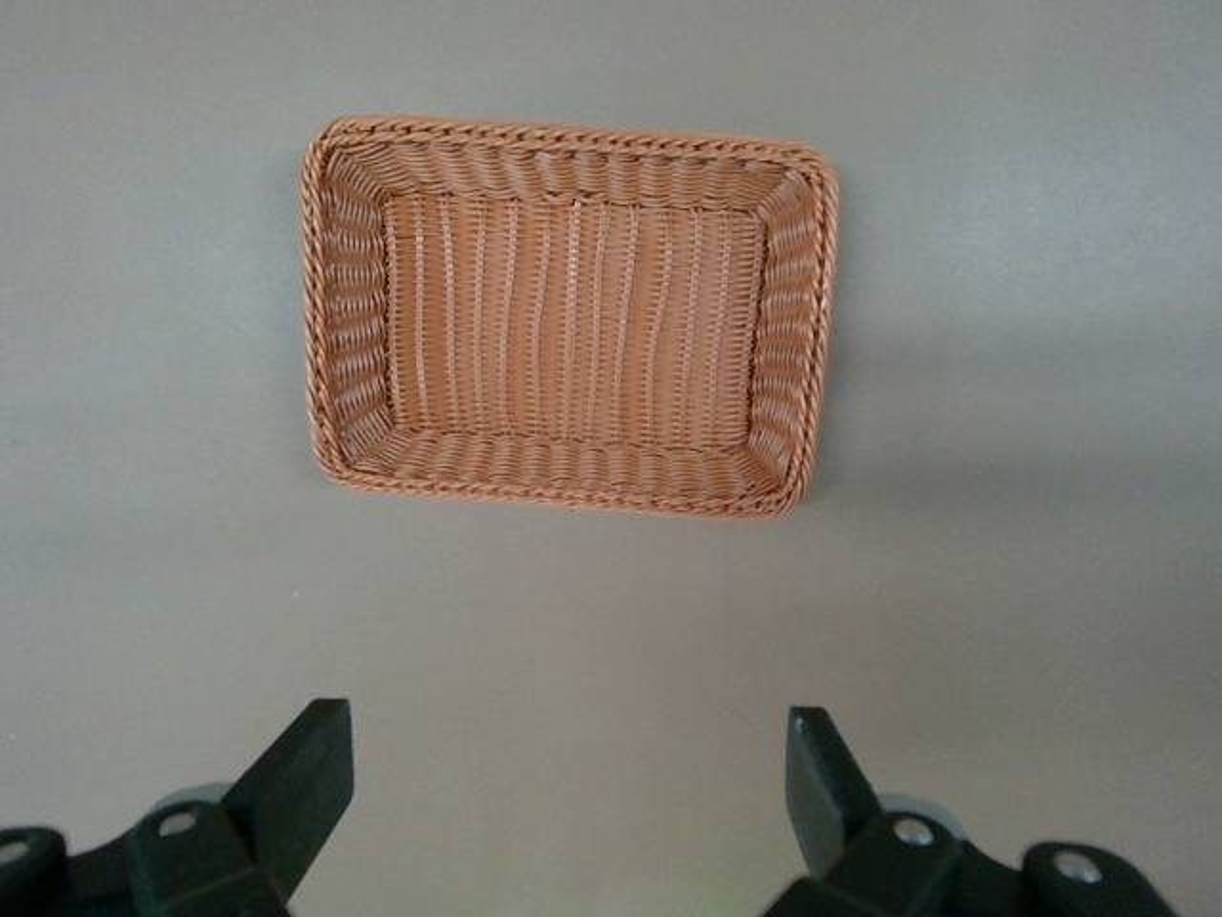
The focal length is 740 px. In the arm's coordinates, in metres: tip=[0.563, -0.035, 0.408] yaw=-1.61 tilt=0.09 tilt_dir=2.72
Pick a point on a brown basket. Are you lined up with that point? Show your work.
Brown basket: at (569, 316)
Where the gripper would land: (621, 457)
Error right in the image ≈ -0.036 m
Error up in the image ≈ 0.105 m
Image right, in the arm's axes = (cos(yaw), sin(yaw)) = (cos(-1.61), sin(-1.61)) = (-0.039, -0.999)
Image up, in the arm's axes = (-sin(yaw), cos(yaw)) = (0.999, -0.039)
Move = error right × image right + error up × image up = -0.036 × (-0.039, -0.999) + 0.105 × (0.999, -0.039) = (0.106, 0.032) m
Target = tip + move = (0.563, -0.035) + (0.106, 0.032) = (0.669, -0.003) m
Length of the move = √(0.106² + 0.032²) = 0.111 m
Lined up (within 0.02 m)? 0.111 ≥ 0.02, so no
